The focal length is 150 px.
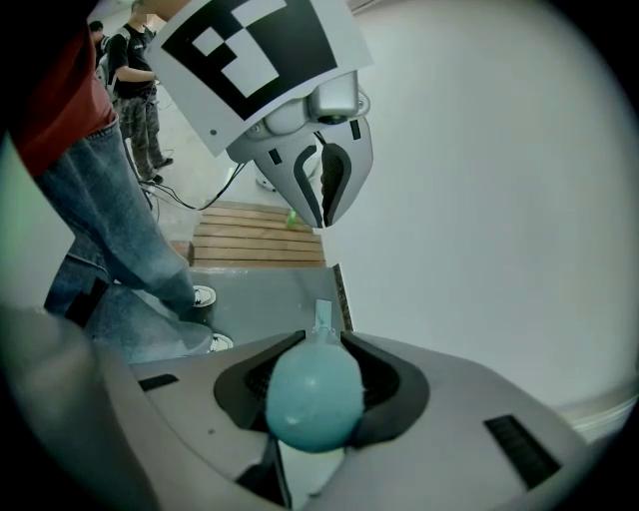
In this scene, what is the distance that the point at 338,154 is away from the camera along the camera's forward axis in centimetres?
11.2

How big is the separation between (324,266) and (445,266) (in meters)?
1.002

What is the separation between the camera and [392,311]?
31.66 inches

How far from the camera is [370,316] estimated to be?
952 mm

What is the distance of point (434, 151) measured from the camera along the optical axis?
1.820 ft

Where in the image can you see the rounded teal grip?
(313, 397)

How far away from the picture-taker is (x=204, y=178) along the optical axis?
1476 mm

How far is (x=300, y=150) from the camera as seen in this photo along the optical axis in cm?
10.2

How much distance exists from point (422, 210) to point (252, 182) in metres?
1.948

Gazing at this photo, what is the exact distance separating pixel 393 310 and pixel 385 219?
0.548 metres

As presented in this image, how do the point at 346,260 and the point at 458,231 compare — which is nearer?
the point at 458,231

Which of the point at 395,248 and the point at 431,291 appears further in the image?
the point at 395,248

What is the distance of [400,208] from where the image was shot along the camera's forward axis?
2.516 feet

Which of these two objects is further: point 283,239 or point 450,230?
point 283,239

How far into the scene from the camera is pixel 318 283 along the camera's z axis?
1225mm

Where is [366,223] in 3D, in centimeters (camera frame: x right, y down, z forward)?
(31.6, -22.3, 100.7)

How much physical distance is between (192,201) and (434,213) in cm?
210.6

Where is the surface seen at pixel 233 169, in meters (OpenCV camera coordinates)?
(-1.194, -1.172, 1.723)
